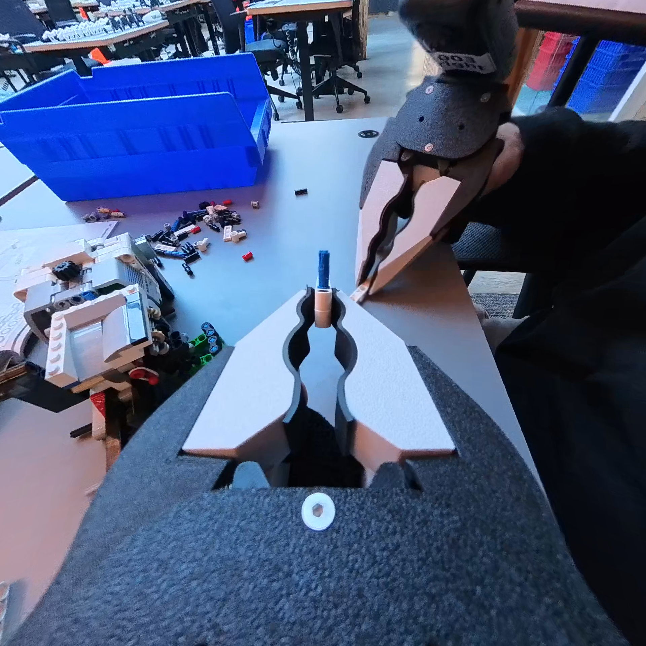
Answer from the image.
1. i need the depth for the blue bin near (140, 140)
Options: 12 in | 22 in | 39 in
12 in
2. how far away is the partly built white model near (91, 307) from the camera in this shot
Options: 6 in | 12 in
6 in
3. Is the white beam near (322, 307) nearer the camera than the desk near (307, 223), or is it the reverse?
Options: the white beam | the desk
the white beam
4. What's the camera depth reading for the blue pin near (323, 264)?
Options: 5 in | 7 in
5 in
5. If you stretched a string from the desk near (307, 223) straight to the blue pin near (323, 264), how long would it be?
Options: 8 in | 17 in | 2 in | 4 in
8 in
